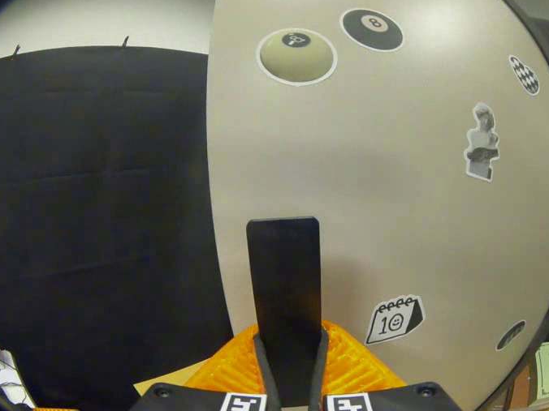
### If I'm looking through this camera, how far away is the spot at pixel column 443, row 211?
~5.1 inches

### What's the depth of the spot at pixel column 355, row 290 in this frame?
~5.2 inches

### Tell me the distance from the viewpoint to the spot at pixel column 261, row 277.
~3.9 inches

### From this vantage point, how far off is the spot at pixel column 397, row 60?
~5.0 inches

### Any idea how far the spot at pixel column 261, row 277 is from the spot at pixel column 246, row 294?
~1.5 inches

